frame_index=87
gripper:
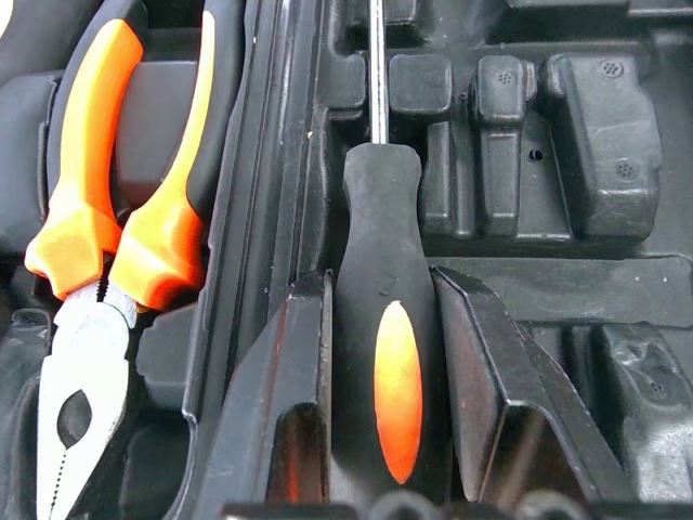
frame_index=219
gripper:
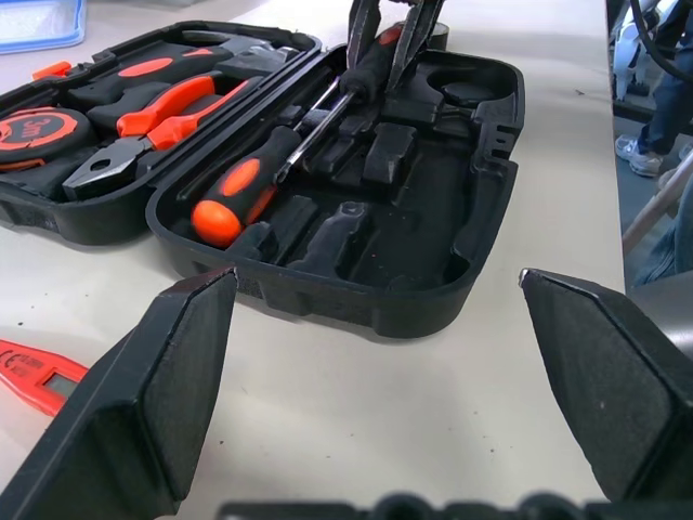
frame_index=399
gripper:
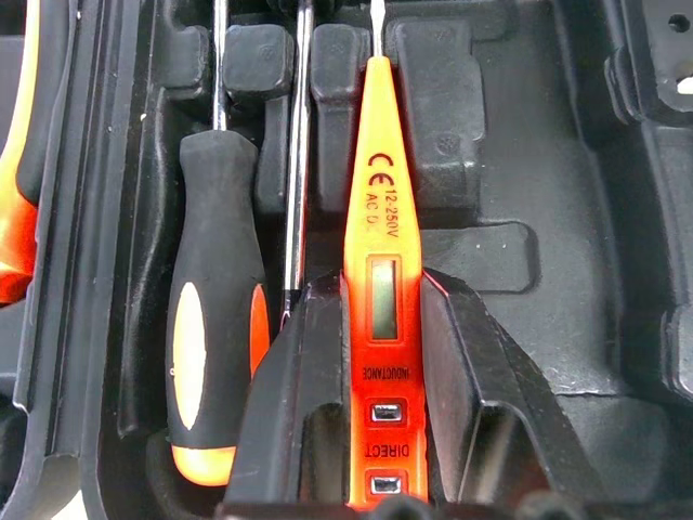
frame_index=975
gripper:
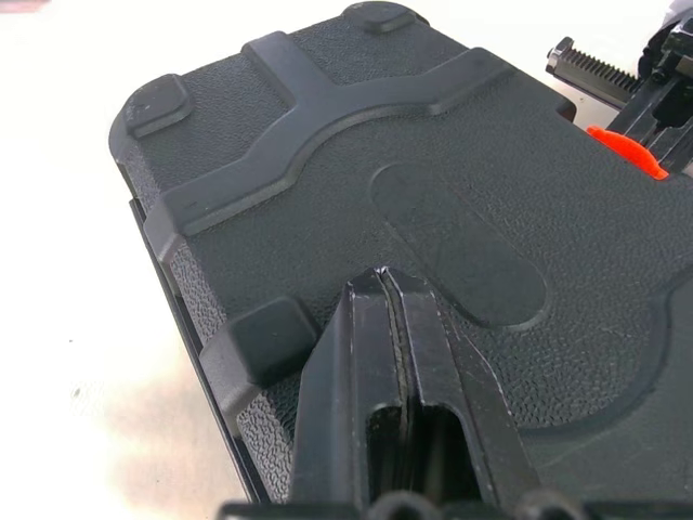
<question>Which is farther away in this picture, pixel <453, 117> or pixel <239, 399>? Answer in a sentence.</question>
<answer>In terms of distance to the camera, between pixel <453, 117> and pixel <239, 399> the larger belongs to pixel <453, 117>.</answer>
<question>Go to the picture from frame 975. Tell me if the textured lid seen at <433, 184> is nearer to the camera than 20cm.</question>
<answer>yes</answer>
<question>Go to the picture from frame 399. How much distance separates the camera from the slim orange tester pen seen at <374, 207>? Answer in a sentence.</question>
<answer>The camera depth at the slim orange tester pen seen at <374, 207> is 9.5cm.</answer>
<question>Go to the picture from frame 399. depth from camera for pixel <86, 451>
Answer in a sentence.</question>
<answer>From where the picture was taken, pixel <86, 451> is about 8.8cm away.</answer>
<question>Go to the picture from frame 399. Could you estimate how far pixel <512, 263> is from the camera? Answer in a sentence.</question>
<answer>The camera is separated from pixel <512, 263> by 11.1cm.</answer>
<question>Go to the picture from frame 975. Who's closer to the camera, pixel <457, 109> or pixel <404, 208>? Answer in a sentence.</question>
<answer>Comparing how far pixel <457, 109> and pixel <404, 208> are from the camera, the nearer is pixel <404, 208>.</answer>
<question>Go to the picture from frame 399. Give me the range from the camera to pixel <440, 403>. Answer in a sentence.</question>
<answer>Relative to the camera, pixel <440, 403> sits at a depth of 7.5cm.</answer>
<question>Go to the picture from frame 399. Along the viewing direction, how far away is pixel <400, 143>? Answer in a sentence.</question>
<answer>The range from the camera to pixel <400, 143> is 9.8cm.</answer>
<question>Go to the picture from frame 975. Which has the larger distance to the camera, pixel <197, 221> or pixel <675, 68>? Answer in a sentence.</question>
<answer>Seen from the camera, of pixel <197, 221> and pixel <675, 68> the further one is pixel <675, 68>.</answer>
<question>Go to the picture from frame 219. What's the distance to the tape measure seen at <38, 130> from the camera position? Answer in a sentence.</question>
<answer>The tape measure seen at <38, 130> appears at a camera distance of 22.3cm.</answer>
